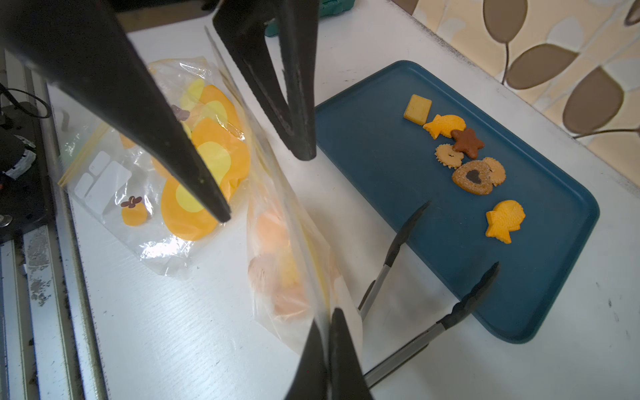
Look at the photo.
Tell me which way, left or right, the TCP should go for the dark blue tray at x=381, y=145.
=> Right.
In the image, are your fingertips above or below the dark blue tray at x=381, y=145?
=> Below.
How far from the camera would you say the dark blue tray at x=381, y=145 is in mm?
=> About 345 mm.
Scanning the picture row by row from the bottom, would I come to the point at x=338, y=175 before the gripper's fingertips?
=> No.
